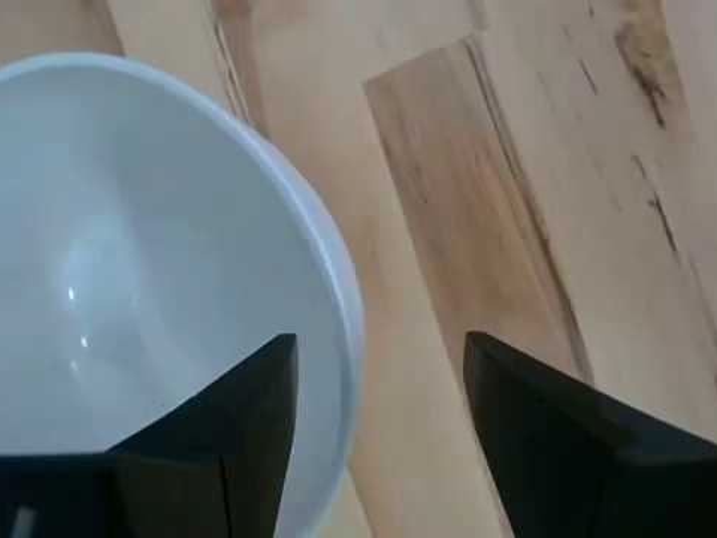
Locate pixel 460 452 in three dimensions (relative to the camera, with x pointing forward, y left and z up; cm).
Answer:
(18.0, -3.7, -6.7)

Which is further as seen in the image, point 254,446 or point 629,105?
point 629,105

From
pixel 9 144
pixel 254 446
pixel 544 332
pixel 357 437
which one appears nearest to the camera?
pixel 254 446

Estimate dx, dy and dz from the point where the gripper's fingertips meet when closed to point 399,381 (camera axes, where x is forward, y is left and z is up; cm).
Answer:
(7.3, -0.9, -2.3)

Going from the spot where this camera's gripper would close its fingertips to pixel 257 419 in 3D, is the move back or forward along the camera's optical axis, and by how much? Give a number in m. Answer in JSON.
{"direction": "back", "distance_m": 0.038}

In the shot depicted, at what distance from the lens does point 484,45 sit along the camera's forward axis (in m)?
0.16

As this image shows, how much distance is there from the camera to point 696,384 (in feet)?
0.51

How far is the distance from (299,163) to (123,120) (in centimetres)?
6.4

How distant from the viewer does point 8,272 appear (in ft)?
0.51

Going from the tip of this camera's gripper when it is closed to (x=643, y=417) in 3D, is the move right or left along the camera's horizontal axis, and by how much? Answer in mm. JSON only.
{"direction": "right", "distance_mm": 34}

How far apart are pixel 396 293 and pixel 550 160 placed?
0.07m

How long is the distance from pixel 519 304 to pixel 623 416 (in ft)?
0.32

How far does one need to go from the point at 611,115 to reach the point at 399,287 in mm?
86

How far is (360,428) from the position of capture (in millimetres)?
191

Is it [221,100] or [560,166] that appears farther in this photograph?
[221,100]

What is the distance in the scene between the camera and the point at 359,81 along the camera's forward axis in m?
0.17

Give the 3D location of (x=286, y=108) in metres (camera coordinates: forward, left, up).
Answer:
(0.178, 0.027, 0.059)

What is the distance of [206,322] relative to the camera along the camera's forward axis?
16.9 cm

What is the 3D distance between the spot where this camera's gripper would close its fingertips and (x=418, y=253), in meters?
0.07

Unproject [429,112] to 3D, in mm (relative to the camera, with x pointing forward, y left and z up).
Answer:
(164, -24, 52)

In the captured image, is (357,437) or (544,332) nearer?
(544,332)

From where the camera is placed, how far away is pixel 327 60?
0.17 metres

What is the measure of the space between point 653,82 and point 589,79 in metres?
0.02

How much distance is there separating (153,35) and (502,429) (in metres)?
0.19

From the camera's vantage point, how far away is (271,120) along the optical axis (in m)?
0.18

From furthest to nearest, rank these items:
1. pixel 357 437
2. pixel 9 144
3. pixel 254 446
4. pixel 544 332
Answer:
pixel 357 437
pixel 544 332
pixel 9 144
pixel 254 446

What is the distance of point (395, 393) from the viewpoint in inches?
7.25
